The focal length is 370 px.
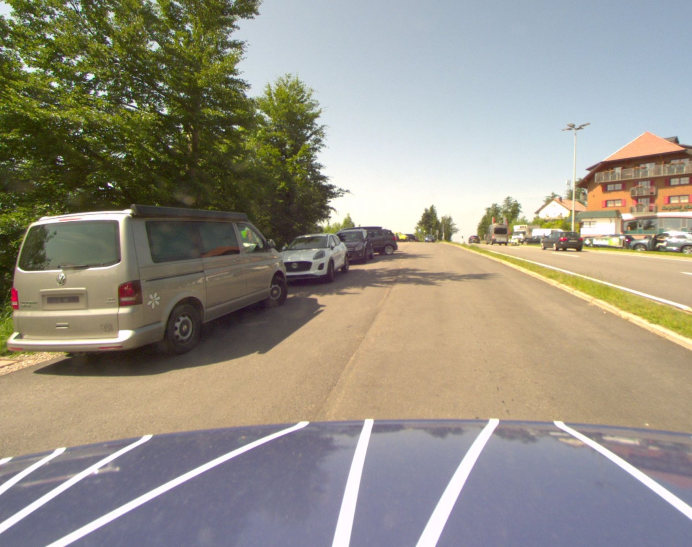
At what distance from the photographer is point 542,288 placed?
376 inches

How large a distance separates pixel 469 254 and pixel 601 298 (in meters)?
15.9

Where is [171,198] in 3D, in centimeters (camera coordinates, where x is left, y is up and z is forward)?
(422, 184, 913)

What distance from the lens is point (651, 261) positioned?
16181 millimetres

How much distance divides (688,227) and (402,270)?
212ft

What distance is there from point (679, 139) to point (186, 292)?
3196 inches

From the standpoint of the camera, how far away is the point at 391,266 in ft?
52.8

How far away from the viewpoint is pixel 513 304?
778 cm

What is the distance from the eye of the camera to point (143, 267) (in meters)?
4.67

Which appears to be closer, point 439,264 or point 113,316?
point 113,316

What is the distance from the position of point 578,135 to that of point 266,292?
3333 centimetres

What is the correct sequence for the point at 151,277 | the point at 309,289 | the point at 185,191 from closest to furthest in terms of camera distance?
the point at 151,277
the point at 185,191
the point at 309,289

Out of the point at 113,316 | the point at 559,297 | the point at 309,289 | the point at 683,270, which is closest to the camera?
the point at 113,316

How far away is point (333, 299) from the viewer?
9.32 metres

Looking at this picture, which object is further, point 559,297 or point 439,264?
point 439,264

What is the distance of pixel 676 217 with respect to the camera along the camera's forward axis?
54609 mm

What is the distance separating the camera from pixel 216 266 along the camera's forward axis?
20.0ft

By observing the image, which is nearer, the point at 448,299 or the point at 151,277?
the point at 151,277

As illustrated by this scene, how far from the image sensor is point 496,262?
16.9m

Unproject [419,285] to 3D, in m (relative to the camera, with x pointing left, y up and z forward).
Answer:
(-2.14, -0.33, 10.59)

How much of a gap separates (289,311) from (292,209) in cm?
1026

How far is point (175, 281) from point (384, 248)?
18048 mm

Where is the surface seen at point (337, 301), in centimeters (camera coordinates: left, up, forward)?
(18, -65, 901)
